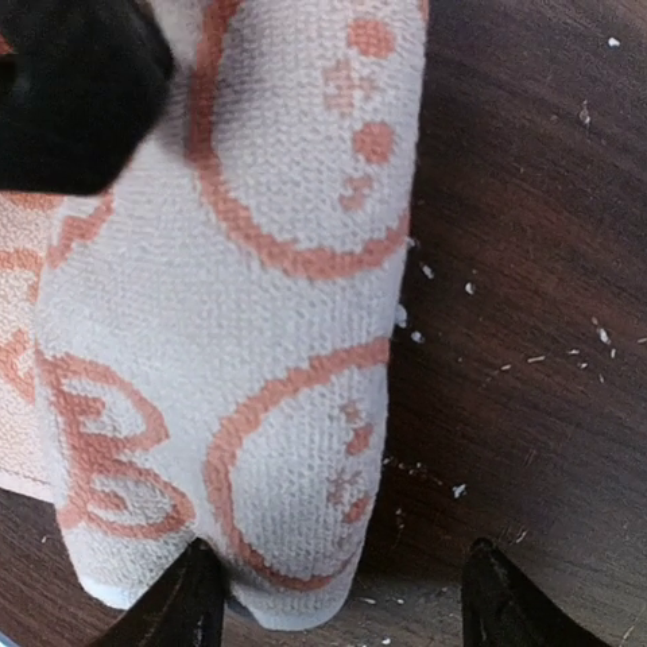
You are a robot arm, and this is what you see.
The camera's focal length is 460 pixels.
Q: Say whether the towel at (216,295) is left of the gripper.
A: yes
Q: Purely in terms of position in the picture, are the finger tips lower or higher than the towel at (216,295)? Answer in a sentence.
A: The finger tips are lower in the picture.
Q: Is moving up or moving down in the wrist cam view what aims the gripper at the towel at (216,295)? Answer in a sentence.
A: For pointing at the towel at (216,295), the required shift in the wrist image is up.
